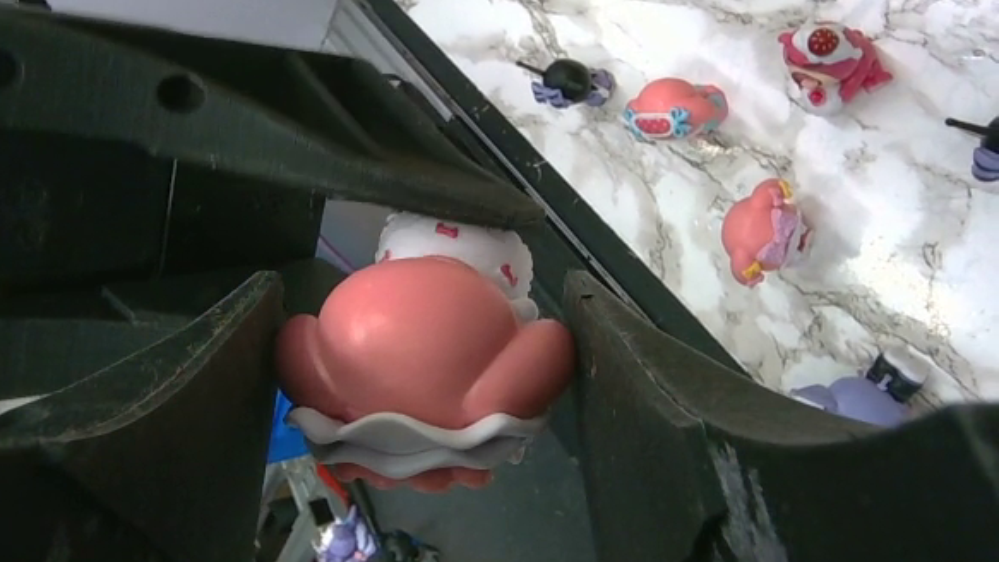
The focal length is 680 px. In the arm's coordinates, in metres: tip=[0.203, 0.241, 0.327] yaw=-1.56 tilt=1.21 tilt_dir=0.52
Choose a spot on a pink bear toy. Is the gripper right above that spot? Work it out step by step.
Pink bear toy: pixel (418, 381)
Spot straight below the gripper: (924, 257)
Gap right in the image ≈ 0.027 m (measured in the arm's xy plane; from this camera angle, the point appears left of the landing spot)
Gap up in the image ≈ -0.015 m
Image right, in the arm's axes = (cos(yaw), sin(yaw)) = (cos(-1.56), sin(-1.56)) = (0.011, -1.000)
Image up, in the arm's axes = (-sin(yaw), cos(yaw)) = (1.000, 0.011)
Move = gap right * image right + gap up * image up = 0.027 * (0.011, -1.000) + (-0.015) * (1.000, 0.011) = (-0.015, -0.027) m
Target = tip + move = (0.203, 0.241) + (-0.015, -0.027) = (0.188, 0.214) m
Distance to move = sqrt((-0.015)^2 + (-0.027)^2) = 0.031 m
Lined up (within 0.02 m)? 0.031 >= 0.02, so no
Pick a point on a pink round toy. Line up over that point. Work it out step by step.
Pink round toy: pixel (765, 232)
Spot straight below the gripper: (924, 257)
Gap right in the image ≈ -0.057 m
Gap up in the image ≈ 0.015 m
Image right, in the arm's axes = (cos(yaw), sin(yaw)) = (cos(-1.56), sin(-1.56)) = (0.011, -1.000)
Image up, in the arm's axes = (-sin(yaw), cos(yaw)) = (1.000, 0.011)
Move = gap right * image right + gap up * image up = -0.057 * (0.011, -1.000) + 0.015 * (1.000, 0.011) = (0.014, 0.057) m
Target = tip + move = (0.203, 0.241) + (0.014, 0.057) = (0.217, 0.298) m
Distance to move = sqrt(0.014^2 + 0.057^2) = 0.059 m
Lined up to begin with (within 0.02 m)? 0.059 >= 0.02, so no
